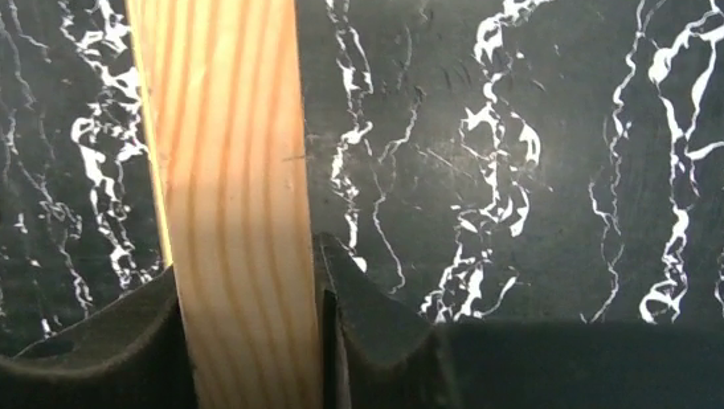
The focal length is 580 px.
how far away is the spot at column 250, row 249 from the camera in this shot
Tell me briefly.
It's 0.086 metres away.
How far does the spot at column 56, row 303 lie from the point of view of this shot? Tell me briefly.
0.448 metres or so.
the depth at the spot at column 421, row 93? Tell me briefly.
It's 0.383 metres away.
How much distance separates the camera from the spot at column 221, row 7? Tell me briefly.
About 0.075 metres from the camera.
Give me the range from the camera to the spot at column 95, row 20. Tell me briefly.
It's about 0.367 metres away.
